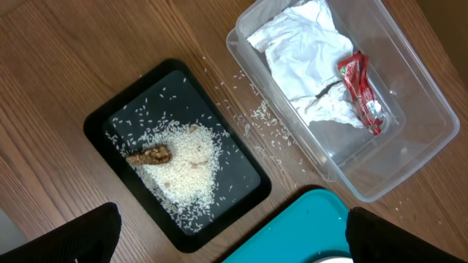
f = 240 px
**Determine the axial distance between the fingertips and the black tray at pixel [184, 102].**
Estimated 31.0 centimetres.

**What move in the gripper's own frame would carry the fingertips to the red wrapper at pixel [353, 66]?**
Head 19.0 centimetres right, 0.0 centimetres up and 31.9 centimetres forward.

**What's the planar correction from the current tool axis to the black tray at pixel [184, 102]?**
To line the gripper up with the black tray at pixel [184, 102] in its own frame, it should move 8.6 centimetres left and 5.8 centimetres down.

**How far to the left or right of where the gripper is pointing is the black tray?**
It's 8.6 centimetres left.

